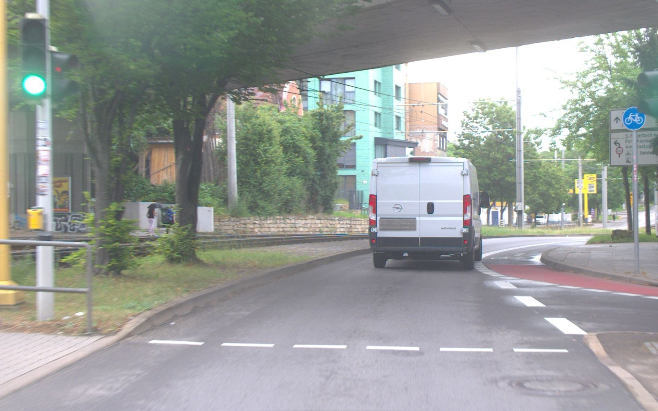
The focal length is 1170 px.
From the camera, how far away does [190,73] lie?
17850 mm

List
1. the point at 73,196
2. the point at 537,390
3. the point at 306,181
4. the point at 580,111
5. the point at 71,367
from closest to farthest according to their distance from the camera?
the point at 537,390
the point at 71,367
the point at 580,111
the point at 73,196
the point at 306,181

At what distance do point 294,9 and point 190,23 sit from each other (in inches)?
59.3

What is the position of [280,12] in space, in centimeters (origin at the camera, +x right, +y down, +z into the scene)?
(-67, -272, 1698)

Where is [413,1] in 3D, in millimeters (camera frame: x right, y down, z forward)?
(2197, -5061, 29940)

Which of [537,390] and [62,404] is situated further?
[537,390]

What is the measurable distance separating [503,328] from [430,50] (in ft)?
84.1

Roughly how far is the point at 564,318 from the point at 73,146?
1906 inches

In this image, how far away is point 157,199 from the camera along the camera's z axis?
70.8 metres

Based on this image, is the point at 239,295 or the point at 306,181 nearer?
the point at 239,295

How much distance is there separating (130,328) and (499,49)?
2704 cm

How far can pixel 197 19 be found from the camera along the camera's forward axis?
16478 millimetres

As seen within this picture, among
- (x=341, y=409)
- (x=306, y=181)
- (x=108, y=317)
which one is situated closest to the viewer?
(x=341, y=409)

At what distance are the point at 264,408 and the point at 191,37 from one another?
9.10 metres

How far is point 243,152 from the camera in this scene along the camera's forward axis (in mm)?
72436

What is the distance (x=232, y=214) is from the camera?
71.8 meters

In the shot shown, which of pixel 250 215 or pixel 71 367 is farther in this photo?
pixel 250 215

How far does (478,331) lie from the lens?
42.0 ft

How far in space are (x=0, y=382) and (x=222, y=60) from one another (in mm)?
8194

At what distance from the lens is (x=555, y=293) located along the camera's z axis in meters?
17.9

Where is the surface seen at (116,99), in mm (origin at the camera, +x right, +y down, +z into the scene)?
(-2856, -1374, 15915)

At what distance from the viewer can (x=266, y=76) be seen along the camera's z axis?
18023 millimetres

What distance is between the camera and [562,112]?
4908cm
